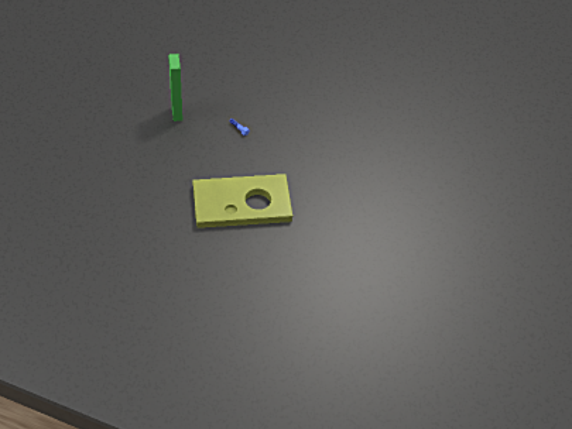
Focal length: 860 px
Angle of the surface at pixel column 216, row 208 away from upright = 89 degrees
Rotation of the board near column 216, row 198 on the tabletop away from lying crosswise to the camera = 8 degrees
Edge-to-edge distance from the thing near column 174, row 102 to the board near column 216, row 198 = 3 inches
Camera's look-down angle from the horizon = 53 degrees
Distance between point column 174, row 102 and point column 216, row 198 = 4 inches
